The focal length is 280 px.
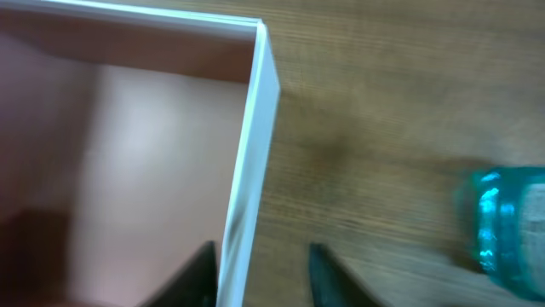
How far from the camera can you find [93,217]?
0.217m

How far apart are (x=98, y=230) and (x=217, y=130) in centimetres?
12.4

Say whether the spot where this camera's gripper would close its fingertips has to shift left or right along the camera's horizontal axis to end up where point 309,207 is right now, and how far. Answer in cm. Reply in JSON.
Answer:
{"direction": "right", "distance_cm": 2.9}

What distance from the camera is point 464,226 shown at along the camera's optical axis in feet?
0.622

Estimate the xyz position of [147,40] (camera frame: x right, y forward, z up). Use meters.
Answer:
(-0.067, 0.151, 0.061)

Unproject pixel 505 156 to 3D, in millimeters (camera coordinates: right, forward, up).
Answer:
(163, 189, -3)

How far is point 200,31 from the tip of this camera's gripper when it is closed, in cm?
10.2

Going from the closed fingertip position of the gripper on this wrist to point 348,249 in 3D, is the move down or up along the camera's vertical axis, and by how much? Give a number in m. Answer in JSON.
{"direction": "down", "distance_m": 0.034}

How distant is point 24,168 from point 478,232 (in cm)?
34.7

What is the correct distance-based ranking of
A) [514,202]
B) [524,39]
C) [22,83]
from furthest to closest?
1. [22,83]
2. [524,39]
3. [514,202]

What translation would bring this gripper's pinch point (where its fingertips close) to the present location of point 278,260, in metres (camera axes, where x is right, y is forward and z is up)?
(0.007, 0.106, -0.044)

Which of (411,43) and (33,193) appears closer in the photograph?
(411,43)

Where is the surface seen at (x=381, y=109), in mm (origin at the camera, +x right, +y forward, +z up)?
(81, 200, 31)

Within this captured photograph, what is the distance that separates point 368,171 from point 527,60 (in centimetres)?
13.5

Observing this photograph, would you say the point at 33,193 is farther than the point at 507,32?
Yes

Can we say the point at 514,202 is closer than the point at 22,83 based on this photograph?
Yes

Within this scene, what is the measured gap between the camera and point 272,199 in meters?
0.204

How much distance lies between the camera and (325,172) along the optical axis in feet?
0.661

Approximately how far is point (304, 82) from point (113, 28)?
0.412ft

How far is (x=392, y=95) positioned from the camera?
0.655ft

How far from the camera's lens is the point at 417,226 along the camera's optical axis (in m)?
0.193

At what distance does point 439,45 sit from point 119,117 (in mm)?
249

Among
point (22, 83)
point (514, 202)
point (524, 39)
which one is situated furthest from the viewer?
point (22, 83)

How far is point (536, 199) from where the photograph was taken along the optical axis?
0.467 feet

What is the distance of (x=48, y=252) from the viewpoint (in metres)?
0.220

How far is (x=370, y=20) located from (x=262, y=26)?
12.8 centimetres

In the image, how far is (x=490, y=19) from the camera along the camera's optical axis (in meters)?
0.196
